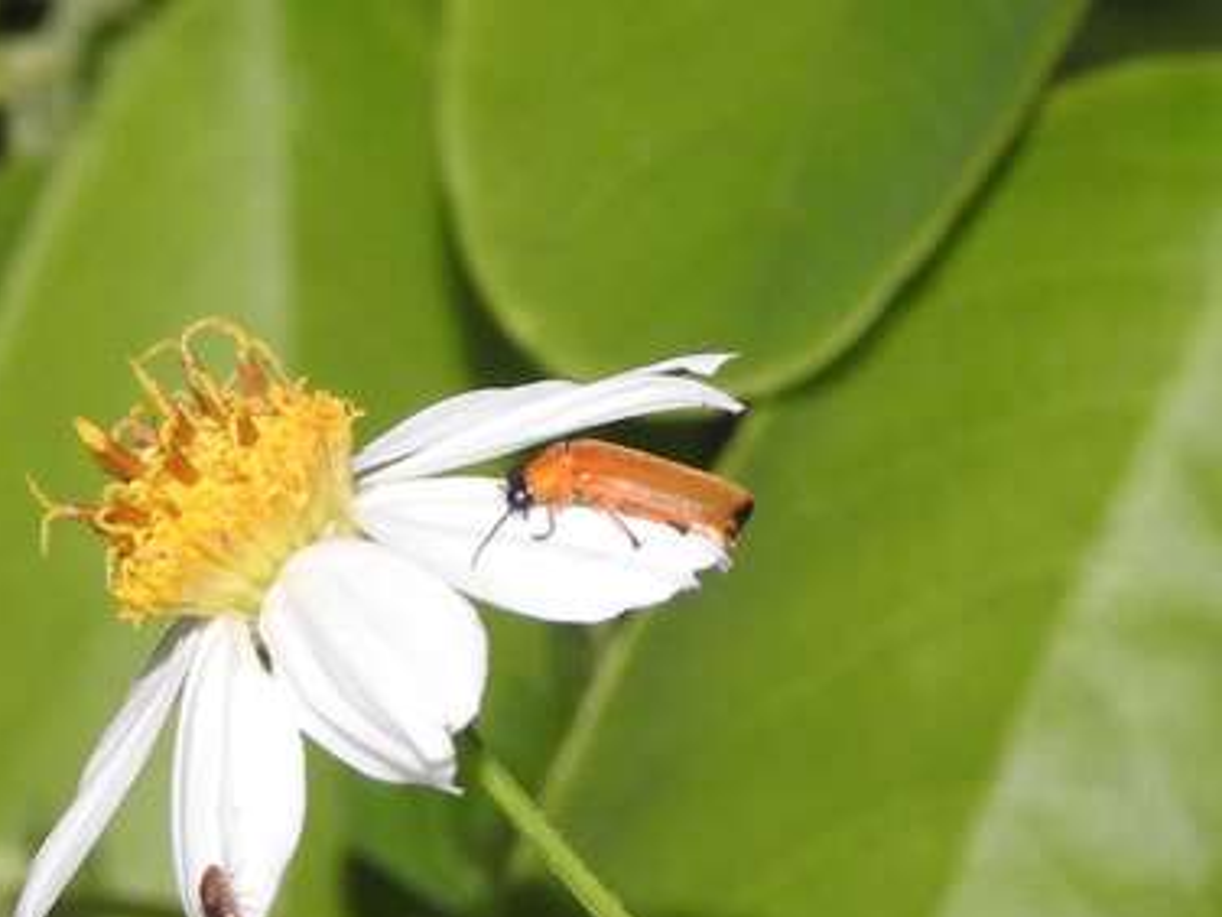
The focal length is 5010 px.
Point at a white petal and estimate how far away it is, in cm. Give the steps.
Pixel: (534, 417)
Edge pixels: (355, 460), (729, 356)
Size in pixels = √((729 - 355)² + (460 - 356)²) = 388 px
Actual size ≈ 1.3 cm
Depth = focal length · actual size / size in pixels = 5010 · 1.3 / 388 = 16.8 cm
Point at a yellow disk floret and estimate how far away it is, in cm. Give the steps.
Pixel: (216, 479)
Edge pixels: (118, 612), (297, 382)
Size in pixels = √((297 - 118)² + (612 - 382)²) = 291 px
Actual size ≈ 1.1 cm
Depth = focal length · actual size / size in pixels = 5010 · 1.1 / 291 = 18.9 cm
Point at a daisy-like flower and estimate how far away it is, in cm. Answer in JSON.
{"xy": [326, 599], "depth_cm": 17.0}
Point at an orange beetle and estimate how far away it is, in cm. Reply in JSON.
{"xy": [625, 492], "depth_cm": 16.6}
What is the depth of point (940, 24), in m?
0.188
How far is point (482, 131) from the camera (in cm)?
19.7
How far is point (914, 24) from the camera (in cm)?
18.8
